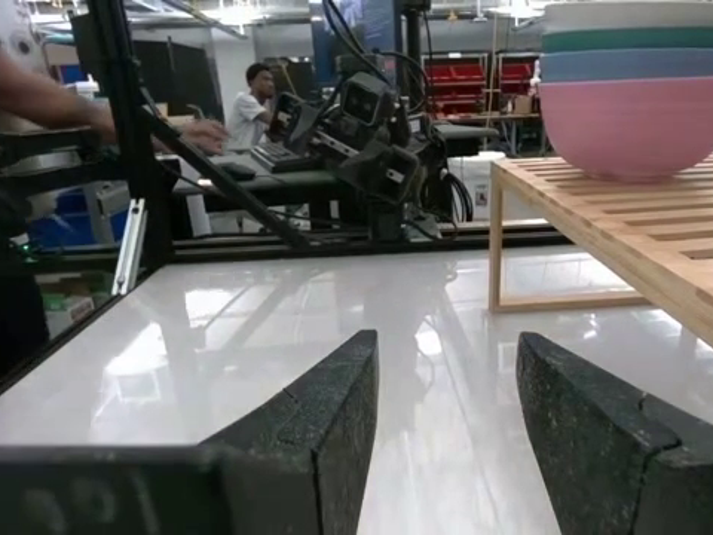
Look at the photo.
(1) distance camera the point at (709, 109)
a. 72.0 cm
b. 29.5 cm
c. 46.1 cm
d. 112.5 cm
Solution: b
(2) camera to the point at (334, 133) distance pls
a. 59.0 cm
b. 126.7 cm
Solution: a
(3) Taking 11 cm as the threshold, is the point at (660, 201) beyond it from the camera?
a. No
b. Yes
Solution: b
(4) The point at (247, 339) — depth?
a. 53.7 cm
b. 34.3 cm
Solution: a
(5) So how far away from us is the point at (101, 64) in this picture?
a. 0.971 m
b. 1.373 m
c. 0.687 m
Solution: c
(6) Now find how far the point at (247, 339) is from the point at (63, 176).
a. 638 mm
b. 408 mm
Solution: b
